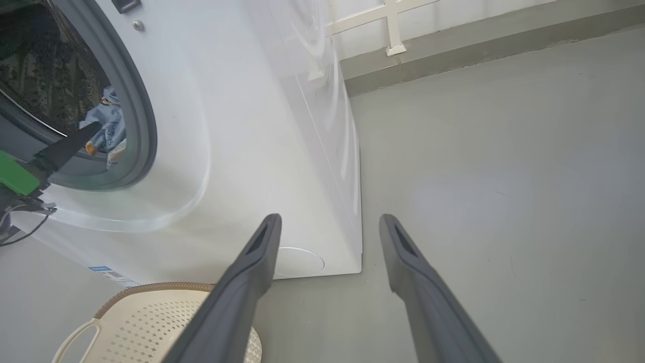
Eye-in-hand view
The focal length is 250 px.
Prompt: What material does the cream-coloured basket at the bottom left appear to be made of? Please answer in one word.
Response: Plastic

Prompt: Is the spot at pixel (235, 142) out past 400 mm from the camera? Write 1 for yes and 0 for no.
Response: 0

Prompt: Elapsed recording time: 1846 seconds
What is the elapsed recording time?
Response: The elapsed recording time is 1846 seconds.

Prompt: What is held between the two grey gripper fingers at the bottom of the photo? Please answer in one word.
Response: Nothing

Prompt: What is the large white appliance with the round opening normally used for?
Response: It is normally used for washing clothes.

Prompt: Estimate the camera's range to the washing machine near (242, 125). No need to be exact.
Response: 224 mm

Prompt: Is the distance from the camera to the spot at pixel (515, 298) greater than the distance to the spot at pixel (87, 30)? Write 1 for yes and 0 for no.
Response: 1

